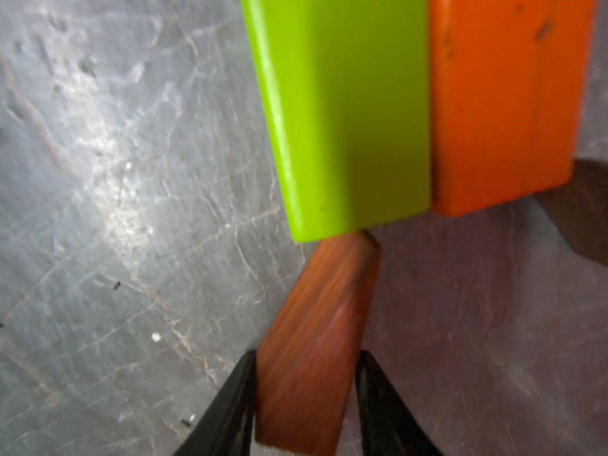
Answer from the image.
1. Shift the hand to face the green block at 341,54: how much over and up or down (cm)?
0.6 centimetres right and 9.2 centimetres up
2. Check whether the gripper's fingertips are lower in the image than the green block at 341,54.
yes
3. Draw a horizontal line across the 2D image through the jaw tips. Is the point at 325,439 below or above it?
below
